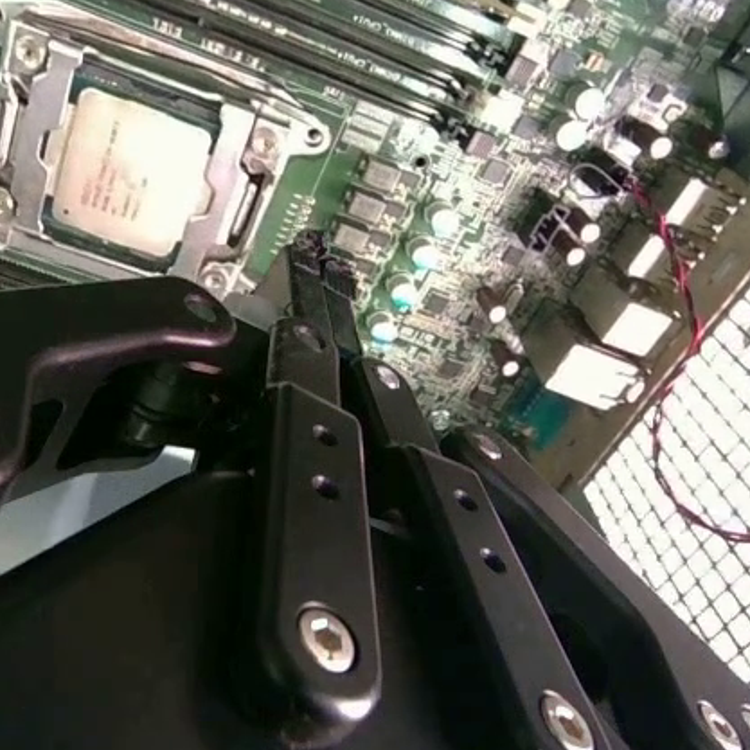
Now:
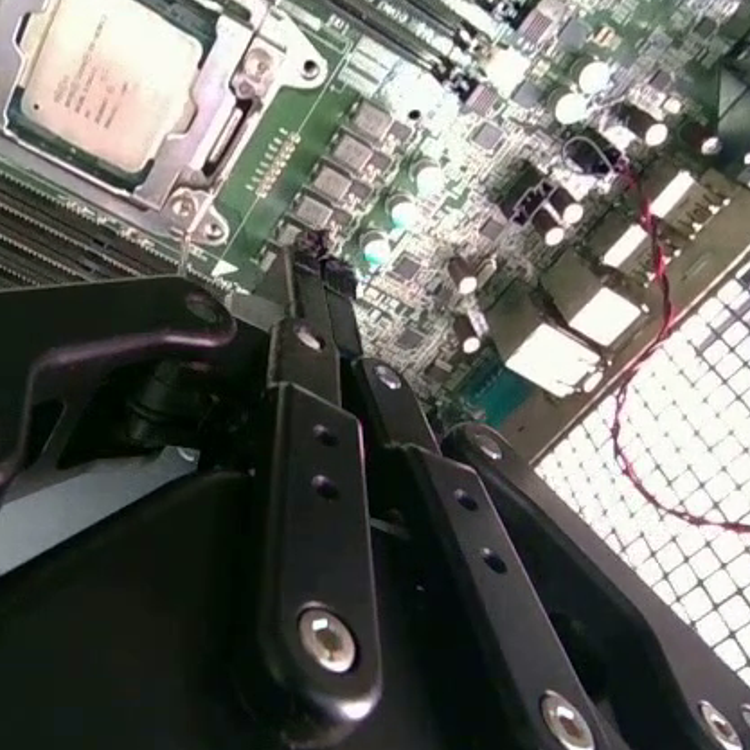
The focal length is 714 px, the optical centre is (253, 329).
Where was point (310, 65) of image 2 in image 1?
[313, 133]
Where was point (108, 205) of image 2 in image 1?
hidden
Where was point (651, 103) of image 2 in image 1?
[653, 115]
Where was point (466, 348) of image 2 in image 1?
[506, 371]
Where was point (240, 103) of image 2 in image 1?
[253, 178]
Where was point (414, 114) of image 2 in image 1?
[420, 161]
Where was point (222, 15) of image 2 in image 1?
[224, 103]
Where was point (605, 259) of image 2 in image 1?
[630, 271]
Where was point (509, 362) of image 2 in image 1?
[550, 381]
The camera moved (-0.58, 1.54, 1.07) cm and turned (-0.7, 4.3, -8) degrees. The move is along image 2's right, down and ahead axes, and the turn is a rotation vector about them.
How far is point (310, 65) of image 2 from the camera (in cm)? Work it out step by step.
Match in image 1: (313, 133)
Lens distortion: small
Corrected for the turn = (313, 133) rotated by (0.7, -4.3, 8) degrees = (287, 131)
Shift in y = 131 - 65 = 66 px
Pixels from centre = 131 - 329 = -198 px
Depth = (focal length · move down - pixels from centre · move ahead) / shift = (714 · 1.54 - (-198) · 1.07) / 66 = (1099.56 - (-211.86)) / 66 = 1311.42 / 66 = 19.9 cm
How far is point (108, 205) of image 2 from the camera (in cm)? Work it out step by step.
Match in image 1: hidden, so can't triangulate
Depth ≈ 21.7 cm
